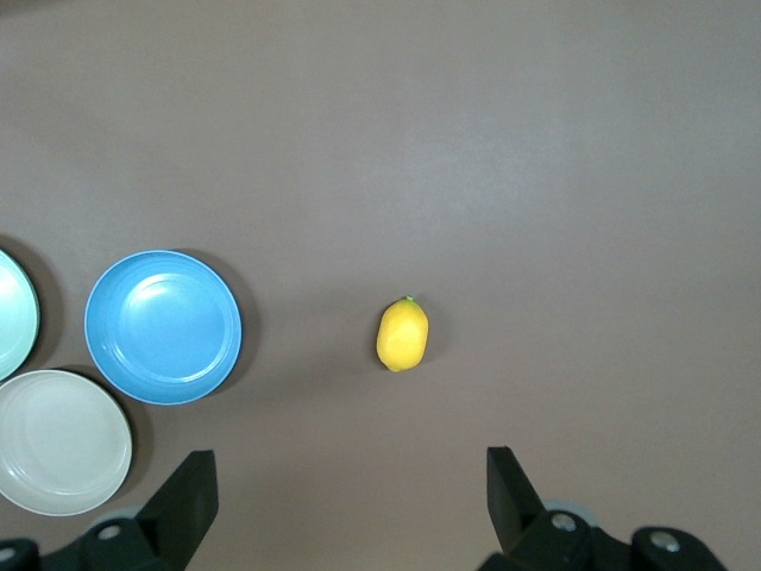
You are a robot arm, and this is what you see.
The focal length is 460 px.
The blue plate at (162,315) has a width of 7.7 inches.
The camera sees the blue plate at (162,315) at a depth of 23.2 inches.
